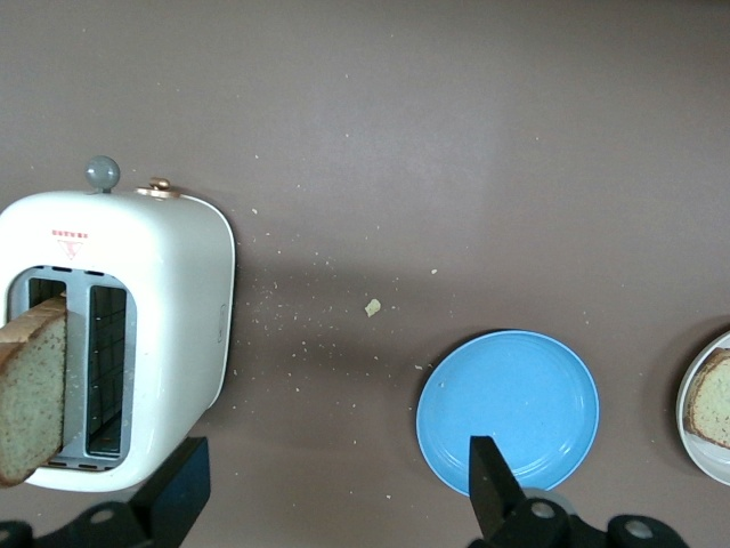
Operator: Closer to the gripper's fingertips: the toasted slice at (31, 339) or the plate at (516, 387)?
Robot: the toasted slice
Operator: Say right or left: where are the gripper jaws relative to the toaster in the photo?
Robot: right
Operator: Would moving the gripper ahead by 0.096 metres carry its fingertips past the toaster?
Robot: no
